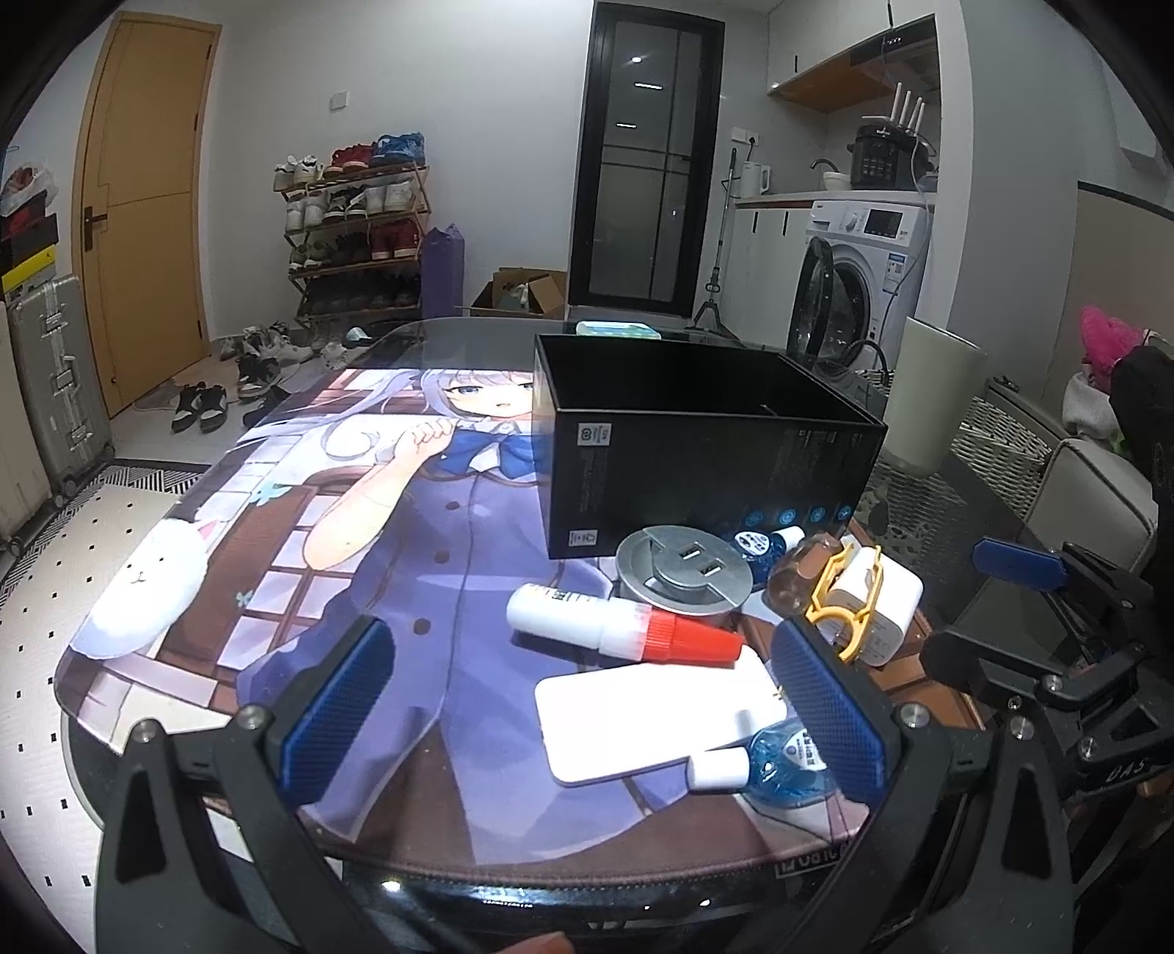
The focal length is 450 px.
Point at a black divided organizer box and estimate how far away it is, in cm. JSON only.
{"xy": [719, 439], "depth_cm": 18.5}
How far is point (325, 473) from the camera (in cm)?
24.8
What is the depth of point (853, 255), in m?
1.009
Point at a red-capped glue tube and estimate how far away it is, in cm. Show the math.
Position in the image: (617, 627)
Edges: (619, 658), (630, 600)
Size in the image = √((630 − 619)² + (658 − 600)²) = 59 px
True size ≈ 2.1 cm
Distance from the camera = focal length × true size ÷ size in the image = 450 × 2.1 ÷ 59 = 16.0 cm
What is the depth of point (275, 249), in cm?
172.6
